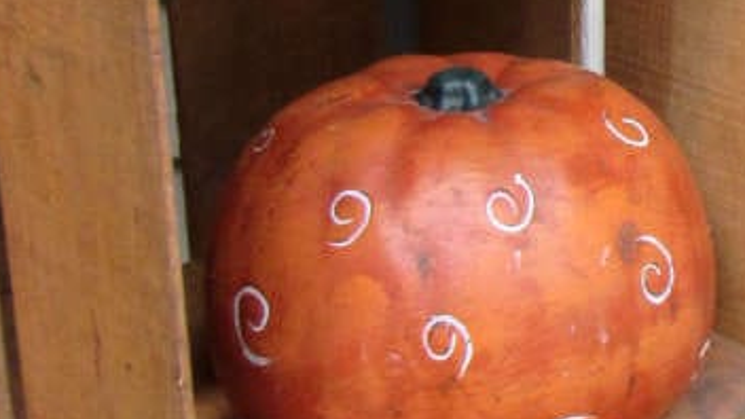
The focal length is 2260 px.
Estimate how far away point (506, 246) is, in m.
0.94
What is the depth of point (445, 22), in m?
1.23
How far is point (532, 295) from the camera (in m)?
0.94
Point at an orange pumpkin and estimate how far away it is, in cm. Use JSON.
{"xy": [458, 276], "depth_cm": 92.9}
